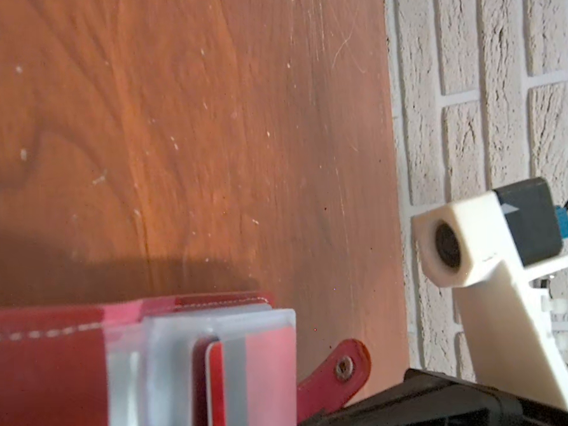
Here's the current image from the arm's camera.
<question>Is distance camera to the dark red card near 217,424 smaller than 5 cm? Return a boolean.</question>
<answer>False</answer>
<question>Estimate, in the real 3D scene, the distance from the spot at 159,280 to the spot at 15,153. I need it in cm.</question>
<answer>Approx. 4.5 cm</answer>
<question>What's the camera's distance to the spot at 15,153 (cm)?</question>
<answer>Approx. 8.5 cm</answer>
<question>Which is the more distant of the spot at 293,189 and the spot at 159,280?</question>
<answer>The spot at 293,189</answer>
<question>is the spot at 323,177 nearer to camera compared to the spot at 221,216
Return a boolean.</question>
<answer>False</answer>
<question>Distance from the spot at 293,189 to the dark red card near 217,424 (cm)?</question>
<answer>Approx. 13.4 cm</answer>
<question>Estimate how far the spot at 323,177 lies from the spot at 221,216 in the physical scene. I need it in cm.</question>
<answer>Approx. 11.9 cm</answer>
